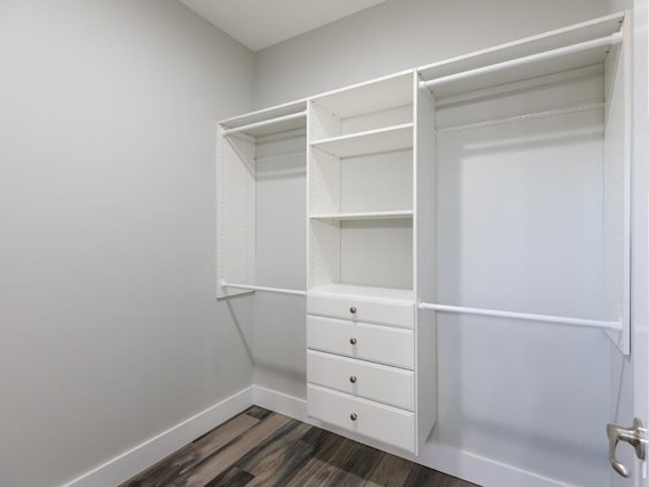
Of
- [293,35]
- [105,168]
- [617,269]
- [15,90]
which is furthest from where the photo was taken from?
[293,35]

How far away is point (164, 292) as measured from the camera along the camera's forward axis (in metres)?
2.00

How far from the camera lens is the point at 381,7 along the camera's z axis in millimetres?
1968

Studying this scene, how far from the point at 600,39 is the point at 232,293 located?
2386 millimetres

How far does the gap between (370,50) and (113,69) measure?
145cm

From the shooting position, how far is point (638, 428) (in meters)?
0.56

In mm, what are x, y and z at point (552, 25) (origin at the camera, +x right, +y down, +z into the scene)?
(1089, -1037, 1484)

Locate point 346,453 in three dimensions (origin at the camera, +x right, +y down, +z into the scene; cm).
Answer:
(14, 129, 198)

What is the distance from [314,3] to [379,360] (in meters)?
2.14

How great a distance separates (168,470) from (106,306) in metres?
0.99

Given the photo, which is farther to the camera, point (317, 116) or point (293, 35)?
point (293, 35)

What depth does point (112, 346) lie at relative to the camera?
5.80 feet

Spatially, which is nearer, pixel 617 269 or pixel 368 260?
pixel 617 269

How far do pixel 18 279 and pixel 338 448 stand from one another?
1.89m

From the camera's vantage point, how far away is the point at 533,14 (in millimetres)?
1521

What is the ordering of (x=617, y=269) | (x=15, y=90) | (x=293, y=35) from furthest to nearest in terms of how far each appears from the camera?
(x=293, y=35) > (x=15, y=90) > (x=617, y=269)

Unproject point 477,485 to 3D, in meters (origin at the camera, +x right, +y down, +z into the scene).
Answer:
(0.82, 1.29, 1.69)

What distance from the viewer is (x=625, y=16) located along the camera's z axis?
1.08m

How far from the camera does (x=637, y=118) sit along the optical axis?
610mm

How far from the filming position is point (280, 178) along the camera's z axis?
2.43 metres

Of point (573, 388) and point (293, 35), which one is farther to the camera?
point (293, 35)

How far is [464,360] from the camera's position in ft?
5.68

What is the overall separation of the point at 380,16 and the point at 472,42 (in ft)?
2.06
